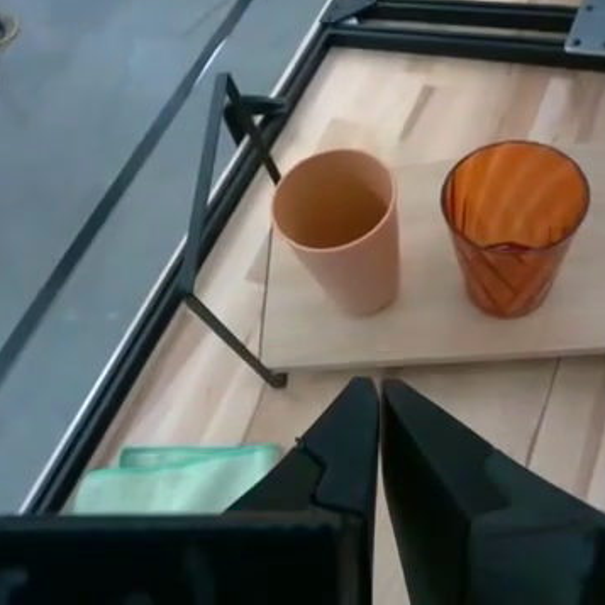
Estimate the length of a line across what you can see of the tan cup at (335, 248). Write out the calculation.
Actual size ≈ 11.5 cm
Endpoints: (332, 151), (338, 306)
Size in pixels = √((338 - 332)² + (306 - 151)²) = 155 px
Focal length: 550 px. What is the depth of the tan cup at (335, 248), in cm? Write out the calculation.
Distance from the camera = focal length · actual size / size in pixels = 550 · 11.5 / 155 = 40.8 cm
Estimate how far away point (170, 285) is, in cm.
56.9
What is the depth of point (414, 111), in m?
0.604
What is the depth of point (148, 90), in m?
2.218
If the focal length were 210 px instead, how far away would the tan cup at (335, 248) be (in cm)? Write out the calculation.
Distance from the camera = focal length · actual size / size in pixels = 210 · 11.5 / 155 = 15.6 cm
